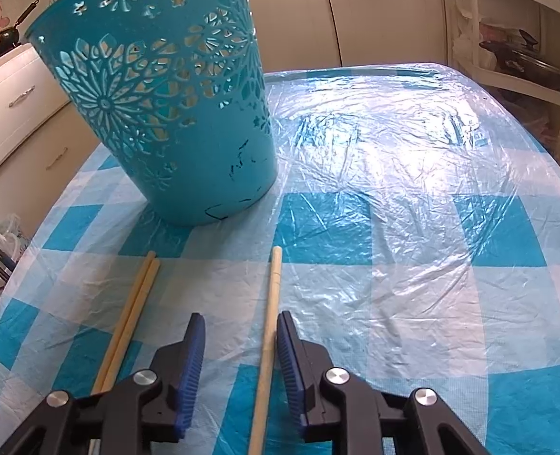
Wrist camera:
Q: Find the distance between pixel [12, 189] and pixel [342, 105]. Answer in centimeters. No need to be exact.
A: 117 cm
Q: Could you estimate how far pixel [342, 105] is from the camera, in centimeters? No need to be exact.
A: 26 cm
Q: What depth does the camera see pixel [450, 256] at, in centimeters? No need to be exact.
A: 13 cm
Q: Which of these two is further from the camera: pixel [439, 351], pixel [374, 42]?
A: pixel [374, 42]
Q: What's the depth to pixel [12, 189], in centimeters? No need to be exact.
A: 75 cm
